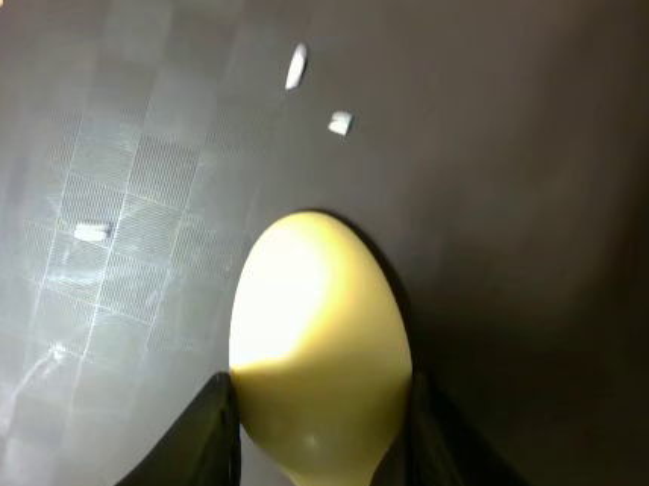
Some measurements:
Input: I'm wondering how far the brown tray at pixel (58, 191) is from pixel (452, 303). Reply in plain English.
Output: As the crow flies, pixel (452, 303) to the brown tray at pixel (58, 191) is 8.1 cm.
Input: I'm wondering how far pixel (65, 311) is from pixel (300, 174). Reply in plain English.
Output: As the crow flies, pixel (300, 174) to pixel (65, 311) is 5.7 cm.
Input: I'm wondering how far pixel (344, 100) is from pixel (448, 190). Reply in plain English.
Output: As the crow flies, pixel (448, 190) to pixel (344, 100) is 2.5 cm.
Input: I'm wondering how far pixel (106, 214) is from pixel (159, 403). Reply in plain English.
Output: As the crow flies, pixel (159, 403) to pixel (106, 214) is 4.1 cm.
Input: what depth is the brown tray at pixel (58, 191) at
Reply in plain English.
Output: The distance between the lens and the brown tray at pixel (58, 191) is 9.6 cm.
